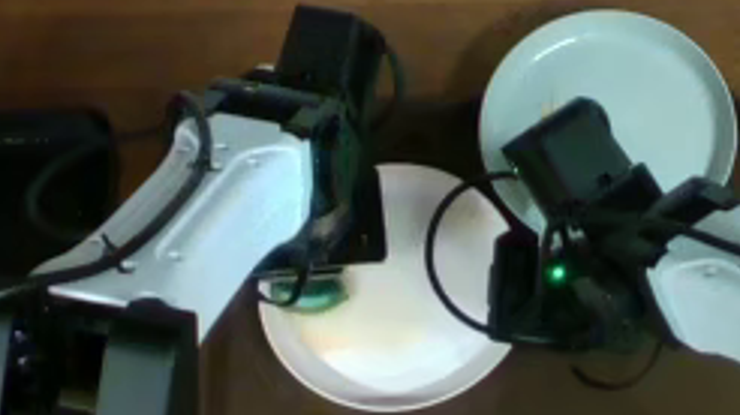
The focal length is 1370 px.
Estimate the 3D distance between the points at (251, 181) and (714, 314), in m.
0.223
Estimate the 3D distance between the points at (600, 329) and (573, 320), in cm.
1.7
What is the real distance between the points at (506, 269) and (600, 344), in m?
0.076
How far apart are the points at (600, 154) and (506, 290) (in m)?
0.133
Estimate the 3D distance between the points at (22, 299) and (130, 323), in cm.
4.4
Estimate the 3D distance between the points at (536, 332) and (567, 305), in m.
0.035
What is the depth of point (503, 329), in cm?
83.9
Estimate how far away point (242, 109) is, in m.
0.681
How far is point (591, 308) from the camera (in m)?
0.806
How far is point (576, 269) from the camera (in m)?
0.808
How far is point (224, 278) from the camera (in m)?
0.604
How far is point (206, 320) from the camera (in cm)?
59.0
